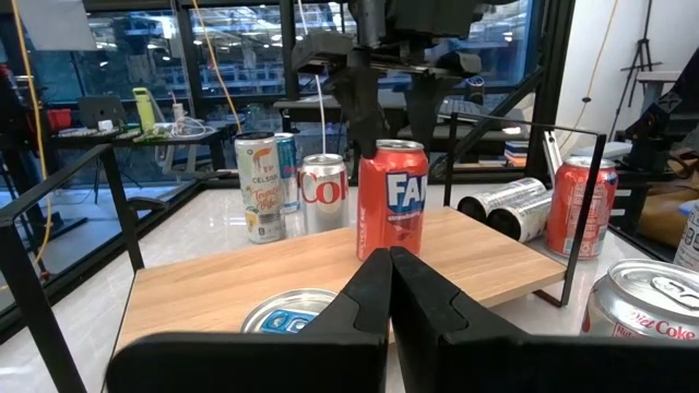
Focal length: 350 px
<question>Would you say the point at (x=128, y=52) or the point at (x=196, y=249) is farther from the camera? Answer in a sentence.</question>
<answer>Depth comparison of the point at (x=128, y=52) and the point at (x=196, y=249): the farther is the point at (x=128, y=52).</answer>
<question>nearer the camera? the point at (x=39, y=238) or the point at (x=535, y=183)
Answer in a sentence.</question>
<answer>Measured from the camera, the closer of the point at (x=39, y=238) and the point at (x=535, y=183) is the point at (x=535, y=183).</answer>
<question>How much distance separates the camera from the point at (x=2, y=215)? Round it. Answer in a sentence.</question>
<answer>The distance from the camera to the point at (x=2, y=215) comes out to 15 cm.</answer>
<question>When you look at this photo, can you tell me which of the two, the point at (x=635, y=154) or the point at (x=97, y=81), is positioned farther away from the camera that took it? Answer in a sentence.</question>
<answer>As for the point at (x=635, y=154) and the point at (x=97, y=81), the farther away is the point at (x=97, y=81).</answer>
